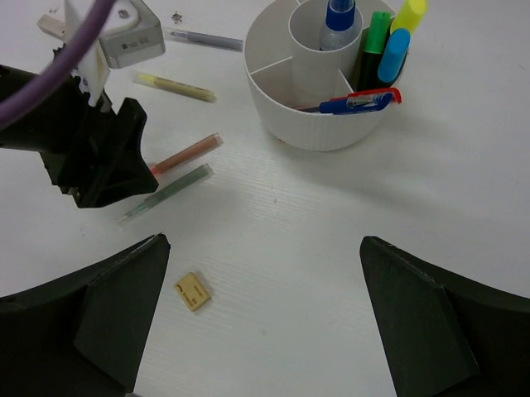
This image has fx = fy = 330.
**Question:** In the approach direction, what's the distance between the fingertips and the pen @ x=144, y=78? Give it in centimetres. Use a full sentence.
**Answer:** The gripper's remaining advance to be level with the pen @ x=144, y=78 is 31.0 cm.

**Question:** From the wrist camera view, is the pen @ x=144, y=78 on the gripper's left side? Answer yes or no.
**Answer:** yes

